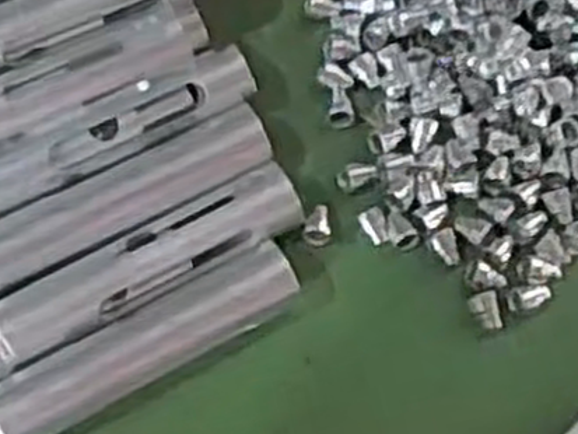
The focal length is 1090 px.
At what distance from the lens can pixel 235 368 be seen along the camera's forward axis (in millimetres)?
276

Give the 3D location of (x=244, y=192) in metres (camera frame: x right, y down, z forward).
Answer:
(-0.012, -0.006, 0.281)

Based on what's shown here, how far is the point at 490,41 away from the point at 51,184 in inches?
4.89

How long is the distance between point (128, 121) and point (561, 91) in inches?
4.55

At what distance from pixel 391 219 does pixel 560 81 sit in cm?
5.9

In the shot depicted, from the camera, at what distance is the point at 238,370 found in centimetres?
27.6

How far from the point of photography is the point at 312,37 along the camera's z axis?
12.11 inches

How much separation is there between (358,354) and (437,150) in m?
0.058

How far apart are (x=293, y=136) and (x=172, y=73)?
1.58 inches

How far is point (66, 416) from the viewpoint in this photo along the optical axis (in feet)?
0.860

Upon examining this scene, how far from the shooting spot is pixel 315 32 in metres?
0.308

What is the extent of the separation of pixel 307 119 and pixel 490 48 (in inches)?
2.09

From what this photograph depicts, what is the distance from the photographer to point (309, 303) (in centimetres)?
28.5

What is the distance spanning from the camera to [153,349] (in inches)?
10.55

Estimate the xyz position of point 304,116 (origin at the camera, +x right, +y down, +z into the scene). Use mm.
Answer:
(4, -28, 302)

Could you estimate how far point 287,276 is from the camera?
0.273 m

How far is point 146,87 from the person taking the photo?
0.279m

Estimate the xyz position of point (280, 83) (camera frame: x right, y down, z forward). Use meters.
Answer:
(-0.002, -0.037, 0.305)
